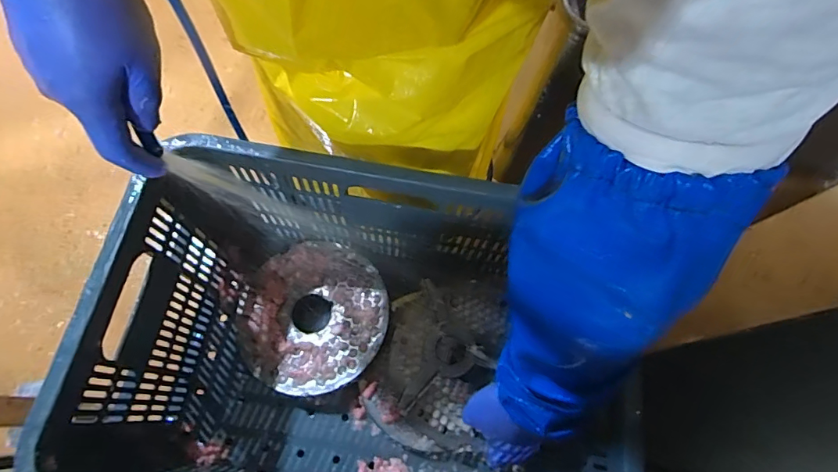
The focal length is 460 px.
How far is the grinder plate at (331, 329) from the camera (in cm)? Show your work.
Edges: (312, 240), (312, 397)
Real size: about 21.8 cm
Apparent size = 397 - 240 = 157 px
Distance = focal length * real size / apparent size = 460 * 21.8 / 157 = 63.9 cm
